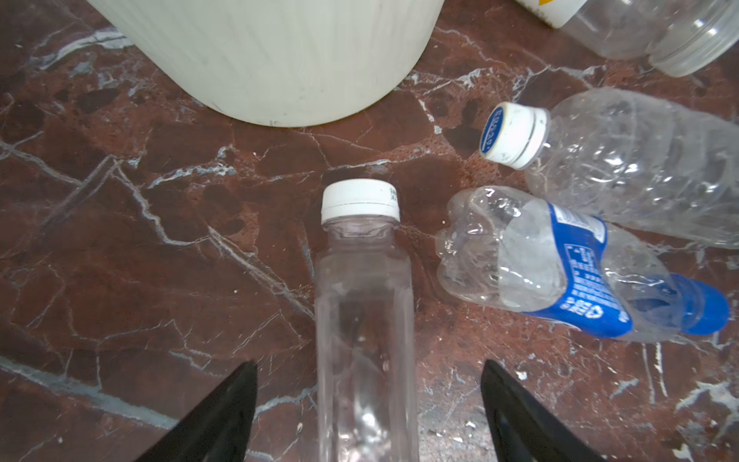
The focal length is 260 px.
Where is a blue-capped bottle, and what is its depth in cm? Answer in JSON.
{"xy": [535, 258], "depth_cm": 12.2}
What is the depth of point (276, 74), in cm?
12.7
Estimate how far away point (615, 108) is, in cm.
12.6
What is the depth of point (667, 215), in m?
0.14
